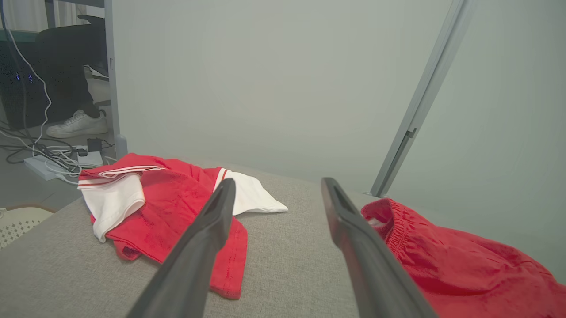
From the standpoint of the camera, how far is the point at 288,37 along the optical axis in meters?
0.628

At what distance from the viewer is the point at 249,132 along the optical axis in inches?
29.32

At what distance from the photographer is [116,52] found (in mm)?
673

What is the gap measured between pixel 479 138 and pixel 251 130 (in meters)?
0.747

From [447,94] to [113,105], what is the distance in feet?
3.578

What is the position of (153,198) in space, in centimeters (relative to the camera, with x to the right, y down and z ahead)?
(-15.8, 5.4, 26.5)

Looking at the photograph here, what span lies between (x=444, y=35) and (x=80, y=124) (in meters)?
1.727

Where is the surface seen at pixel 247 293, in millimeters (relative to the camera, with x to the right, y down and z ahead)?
(-36, 141, 221)

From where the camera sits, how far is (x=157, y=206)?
25.8cm

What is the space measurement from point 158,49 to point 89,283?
67.6cm

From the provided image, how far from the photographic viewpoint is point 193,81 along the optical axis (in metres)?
0.694

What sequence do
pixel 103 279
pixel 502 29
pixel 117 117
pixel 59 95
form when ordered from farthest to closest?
pixel 59 95 → pixel 117 117 → pixel 502 29 → pixel 103 279

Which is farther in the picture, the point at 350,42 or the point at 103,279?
the point at 350,42

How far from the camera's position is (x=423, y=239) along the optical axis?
10.29 inches

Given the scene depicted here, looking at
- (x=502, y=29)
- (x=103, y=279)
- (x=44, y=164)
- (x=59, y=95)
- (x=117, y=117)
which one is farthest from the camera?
(x=59, y=95)

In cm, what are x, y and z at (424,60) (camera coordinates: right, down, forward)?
(41.1, -27.4, 62.3)

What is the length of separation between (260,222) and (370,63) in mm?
566

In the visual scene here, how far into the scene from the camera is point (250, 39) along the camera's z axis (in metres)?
0.636

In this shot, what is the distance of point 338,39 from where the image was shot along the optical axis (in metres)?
0.620

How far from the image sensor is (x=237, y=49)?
0.648 meters

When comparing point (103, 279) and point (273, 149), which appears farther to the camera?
point (273, 149)

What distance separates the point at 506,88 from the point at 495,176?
30.3 centimetres

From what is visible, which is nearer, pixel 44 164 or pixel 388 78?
pixel 388 78
